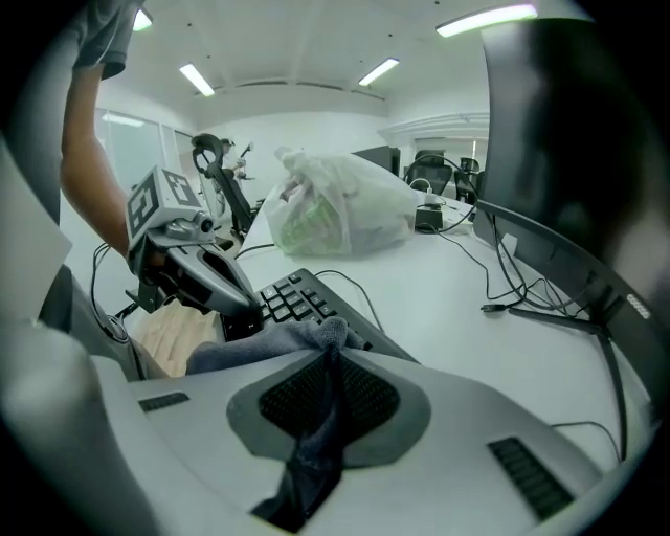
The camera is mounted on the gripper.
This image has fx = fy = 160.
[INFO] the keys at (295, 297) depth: 18.1 centimeters.
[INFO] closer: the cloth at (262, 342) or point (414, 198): The cloth at (262, 342).
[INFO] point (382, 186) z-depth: 24.9 centimeters.
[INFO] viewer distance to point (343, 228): 25.4 centimeters.
